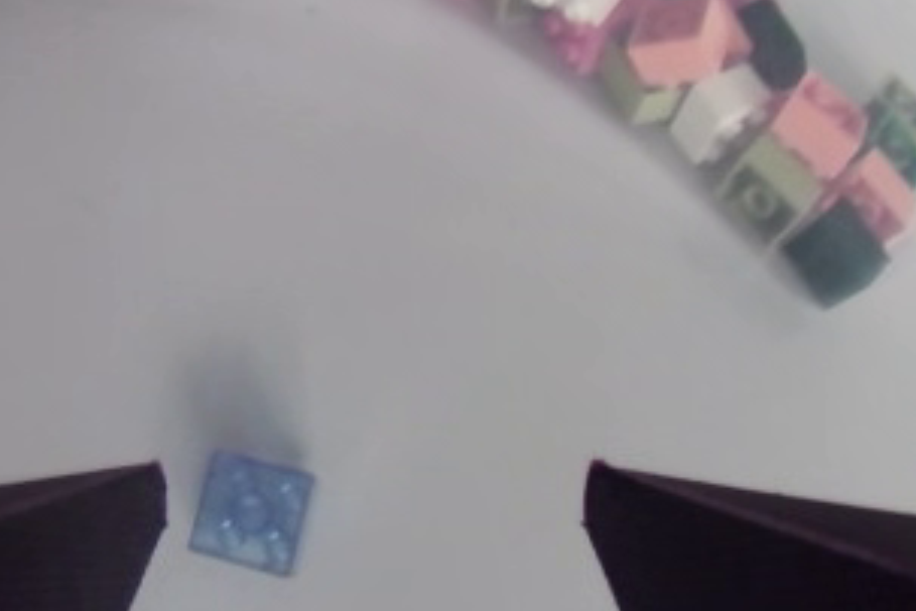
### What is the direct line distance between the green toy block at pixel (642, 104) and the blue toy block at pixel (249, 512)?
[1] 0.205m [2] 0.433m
1

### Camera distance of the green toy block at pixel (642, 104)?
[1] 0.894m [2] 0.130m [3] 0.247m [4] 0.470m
3

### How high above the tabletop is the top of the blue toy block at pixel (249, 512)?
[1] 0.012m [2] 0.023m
2

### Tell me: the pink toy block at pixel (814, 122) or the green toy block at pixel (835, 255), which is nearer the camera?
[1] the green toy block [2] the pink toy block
2

